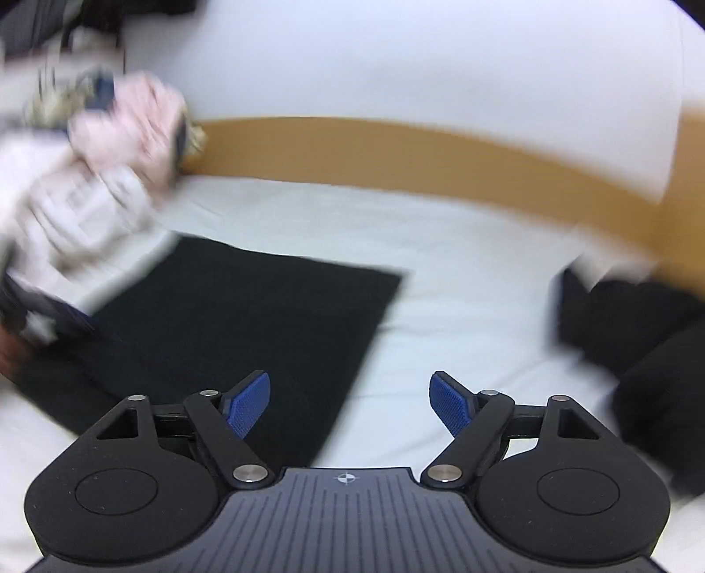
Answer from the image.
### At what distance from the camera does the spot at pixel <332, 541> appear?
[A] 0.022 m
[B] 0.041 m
[B]

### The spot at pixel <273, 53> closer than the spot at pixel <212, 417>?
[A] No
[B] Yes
[A]

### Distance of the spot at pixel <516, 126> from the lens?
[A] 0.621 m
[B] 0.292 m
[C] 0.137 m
[A]

